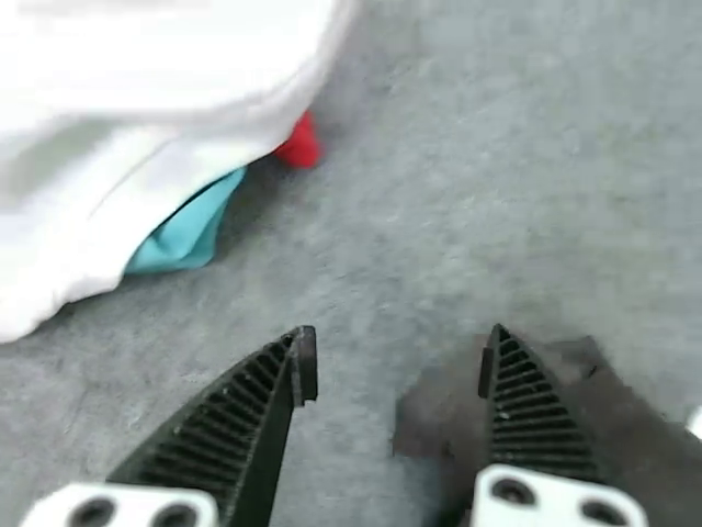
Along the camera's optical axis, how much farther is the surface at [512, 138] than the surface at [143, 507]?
About 0.137 m.
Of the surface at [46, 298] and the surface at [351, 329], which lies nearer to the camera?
The surface at [46, 298].
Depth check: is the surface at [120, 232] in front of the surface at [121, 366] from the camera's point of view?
Yes.
